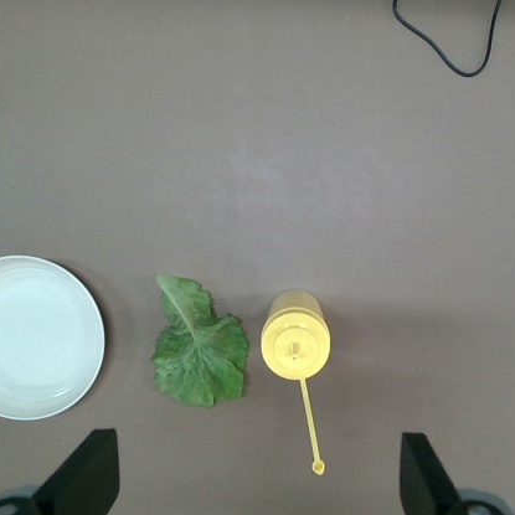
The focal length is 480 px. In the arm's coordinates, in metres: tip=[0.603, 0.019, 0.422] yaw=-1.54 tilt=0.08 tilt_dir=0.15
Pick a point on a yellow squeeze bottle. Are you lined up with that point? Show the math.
Yellow squeeze bottle: pixel (295, 341)
Going straight down, the gripper lands at: (283, 328)
Error right in the image ≈ 0.011 m
Error up in the image ≈ -0.011 m
Image right, in the arm's axes = (cos(yaw), sin(yaw)) = (cos(-1.54), sin(-1.54)) = (0.031, -1.000)
Image up, in the arm's axes = (-sin(yaw), cos(yaw)) = (1.000, 0.031)
Move = error right × image right + error up × image up = 0.011 × (0.031, -1.000) + (-0.011) × (1.000, 0.031) = (-0.011, -0.011) m
Target = tip + move = (0.603, 0.019) + (-0.011, -0.011) = (0.592, 0.008) m
Distance to move = √((-0.011)² + (-0.011)²) = 0.016 m
Lined up (within 0.02 m)? 0.016 < 0.02, so yes
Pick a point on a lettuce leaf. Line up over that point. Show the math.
Lettuce leaf: pixel (200, 349)
Going straight down, the gripper lands at: (283, 328)
Error right in the image ≈ -0.104 m
Error up in the image ≈ -0.049 m
Image right, in the arm's axes = (cos(yaw), sin(yaw)) = (cos(-1.54), sin(-1.54)) = (0.031, -1.000)
Image up, in the arm's axes = (-sin(yaw), cos(yaw)) = (1.000, 0.031)
Move = error right × image right + error up × image up = -0.104 × (0.031, -1.000) + (-0.049) × (1.000, 0.031) = (-0.052, 0.102) m
Target = tip + move = (0.603, 0.019) + (-0.052, 0.102) = (0.551, 0.121) m
Distance to move = √((-0.052)² + 0.102²) = 0.114 m
Lined up to begin with (within 0.02 m)? 0.114 ≥ 0.02, so no
